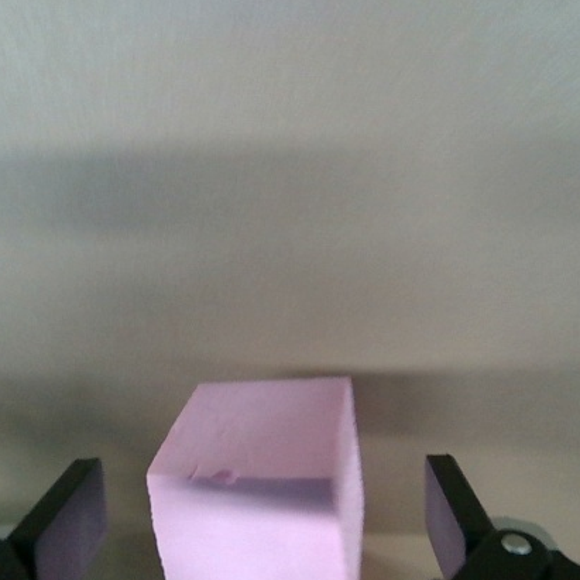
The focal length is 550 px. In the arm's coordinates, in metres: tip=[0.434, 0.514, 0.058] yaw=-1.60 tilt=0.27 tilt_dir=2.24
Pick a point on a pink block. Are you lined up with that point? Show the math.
Pink block: at (253, 477)
Spot straight below the gripper: (266, 463)
Gap right in the image ≈ -0.002 m
Gap up in the image ≈ 0.002 m
Image right, in the arm's axes = (cos(yaw), sin(yaw)) = (cos(-1.60), sin(-1.60)) = (-0.029, -1.000)
Image up, in the arm's axes = (-sin(yaw), cos(yaw)) = (1.000, -0.029)
Move = gap right × image right + gap up × image up = -0.002 × (-0.029, -1.000) + 0.002 × (1.000, -0.029) = (0.002, 0.002) m
New position = tip + move = (0.434, 0.514) + (0.002, 0.002) = (0.436, 0.516) m
Length of the move = √(0.002² + 0.002²) = 0.003 m
Lined up (within 0.02 m)? 0.003 < 0.02, so yes
